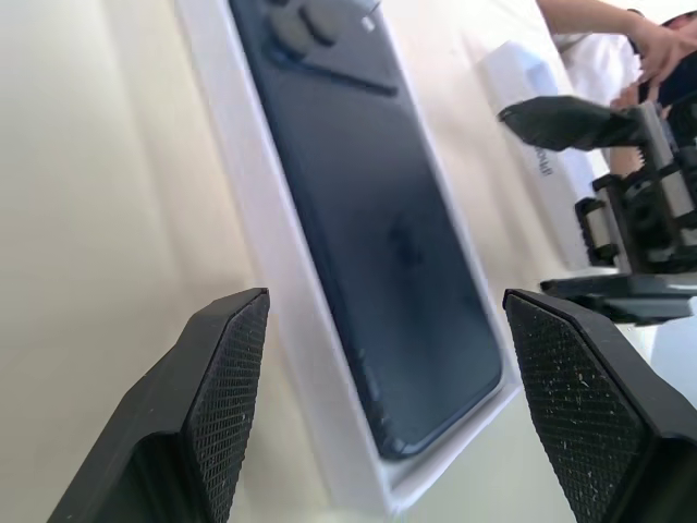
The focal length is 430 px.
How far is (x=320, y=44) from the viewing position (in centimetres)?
15.5

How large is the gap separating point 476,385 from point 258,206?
0.100 meters

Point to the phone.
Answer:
[381,206]

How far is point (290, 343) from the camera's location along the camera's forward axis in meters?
0.125

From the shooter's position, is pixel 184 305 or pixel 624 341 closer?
pixel 624 341

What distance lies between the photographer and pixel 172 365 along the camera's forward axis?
68 mm

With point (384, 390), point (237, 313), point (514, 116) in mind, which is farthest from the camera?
point (514, 116)

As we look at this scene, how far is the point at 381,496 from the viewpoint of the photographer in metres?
0.110

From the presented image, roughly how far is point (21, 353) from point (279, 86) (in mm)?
95

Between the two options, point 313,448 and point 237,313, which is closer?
point 237,313

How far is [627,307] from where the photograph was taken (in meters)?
0.170

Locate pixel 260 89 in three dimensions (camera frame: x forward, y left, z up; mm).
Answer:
(125, 26, 51)

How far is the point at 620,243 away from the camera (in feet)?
0.679

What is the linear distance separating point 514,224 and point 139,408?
11.34 inches

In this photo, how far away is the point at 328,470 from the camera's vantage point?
4.81 inches

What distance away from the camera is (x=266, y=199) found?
0.403ft

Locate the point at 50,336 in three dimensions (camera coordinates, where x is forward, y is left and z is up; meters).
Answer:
(0.090, 0.063, -0.015)

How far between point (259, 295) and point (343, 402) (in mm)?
35
